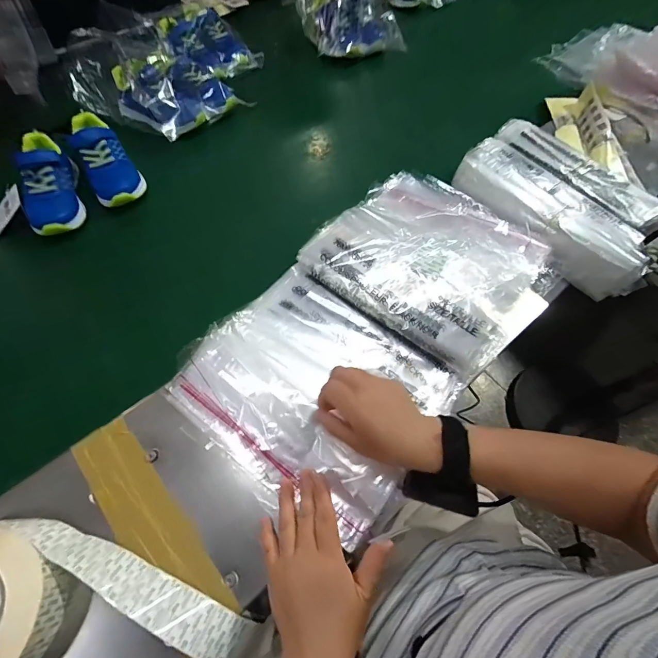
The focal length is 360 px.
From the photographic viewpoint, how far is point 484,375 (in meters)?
1.229

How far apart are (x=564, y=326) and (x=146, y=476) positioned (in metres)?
1.715

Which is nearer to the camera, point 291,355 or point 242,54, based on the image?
point 291,355

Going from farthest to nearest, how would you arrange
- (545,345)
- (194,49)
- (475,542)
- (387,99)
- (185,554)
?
(545,345) > (387,99) > (194,49) > (475,542) > (185,554)

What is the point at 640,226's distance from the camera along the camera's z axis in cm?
52.2

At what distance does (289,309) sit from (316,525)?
0.254 metres

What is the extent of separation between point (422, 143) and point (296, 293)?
0.556 meters

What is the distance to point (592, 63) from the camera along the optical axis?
31.65 inches

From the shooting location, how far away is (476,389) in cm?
119.9

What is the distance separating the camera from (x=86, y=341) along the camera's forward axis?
0.483m

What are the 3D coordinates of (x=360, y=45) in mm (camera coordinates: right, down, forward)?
(68, -617, 772)

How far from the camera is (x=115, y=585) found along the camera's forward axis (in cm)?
31.7

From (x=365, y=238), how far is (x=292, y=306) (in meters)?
0.136

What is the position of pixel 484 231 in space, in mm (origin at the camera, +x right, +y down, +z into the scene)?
(212, -133, 485)

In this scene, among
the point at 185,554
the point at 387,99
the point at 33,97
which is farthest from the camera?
the point at 387,99

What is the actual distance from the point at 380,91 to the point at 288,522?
89.9cm

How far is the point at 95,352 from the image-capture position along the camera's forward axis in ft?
1.599

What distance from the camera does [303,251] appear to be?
0.486 metres

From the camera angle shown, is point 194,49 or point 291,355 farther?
point 194,49

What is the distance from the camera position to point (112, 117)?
0.665m

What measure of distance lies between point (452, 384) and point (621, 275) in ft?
0.924

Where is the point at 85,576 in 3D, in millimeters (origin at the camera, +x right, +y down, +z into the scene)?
(-213, 217, 311)
